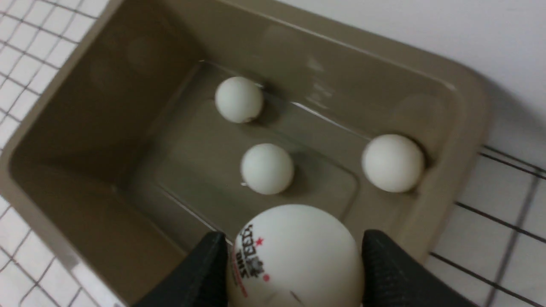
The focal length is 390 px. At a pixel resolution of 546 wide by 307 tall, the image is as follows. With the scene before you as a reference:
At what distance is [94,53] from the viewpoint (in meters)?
0.354

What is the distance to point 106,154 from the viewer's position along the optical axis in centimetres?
38.8

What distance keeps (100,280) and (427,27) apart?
0.251 meters

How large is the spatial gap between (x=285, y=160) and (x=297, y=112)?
0.183ft

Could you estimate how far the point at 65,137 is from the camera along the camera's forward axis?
1.184ft

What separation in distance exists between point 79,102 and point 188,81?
0.103 meters

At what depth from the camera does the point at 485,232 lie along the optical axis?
264mm

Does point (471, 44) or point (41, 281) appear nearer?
point (471, 44)

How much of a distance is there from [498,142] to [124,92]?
330mm

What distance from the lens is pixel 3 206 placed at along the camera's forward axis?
1.324 ft

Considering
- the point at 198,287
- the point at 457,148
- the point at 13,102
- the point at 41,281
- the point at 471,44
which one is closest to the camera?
the point at 198,287

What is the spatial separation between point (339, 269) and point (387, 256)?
0.015m

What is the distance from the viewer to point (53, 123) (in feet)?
1.143

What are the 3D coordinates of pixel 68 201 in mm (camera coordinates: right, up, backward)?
(-185, -36, -338)

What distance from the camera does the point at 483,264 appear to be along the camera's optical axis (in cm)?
25.9

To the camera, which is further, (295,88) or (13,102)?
(13,102)

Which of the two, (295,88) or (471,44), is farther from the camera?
(295,88)

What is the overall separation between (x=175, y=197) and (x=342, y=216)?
5.88 inches

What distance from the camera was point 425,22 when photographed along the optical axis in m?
0.207

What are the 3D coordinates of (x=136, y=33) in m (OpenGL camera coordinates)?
(-0.138, 0.121, -0.370)

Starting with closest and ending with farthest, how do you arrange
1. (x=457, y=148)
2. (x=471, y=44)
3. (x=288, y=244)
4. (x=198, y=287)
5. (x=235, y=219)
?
1. (x=198, y=287)
2. (x=288, y=244)
3. (x=471, y=44)
4. (x=457, y=148)
5. (x=235, y=219)

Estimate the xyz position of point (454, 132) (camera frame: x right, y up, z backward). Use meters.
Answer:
(0.102, 0.017, -0.229)

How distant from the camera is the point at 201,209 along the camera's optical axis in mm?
334
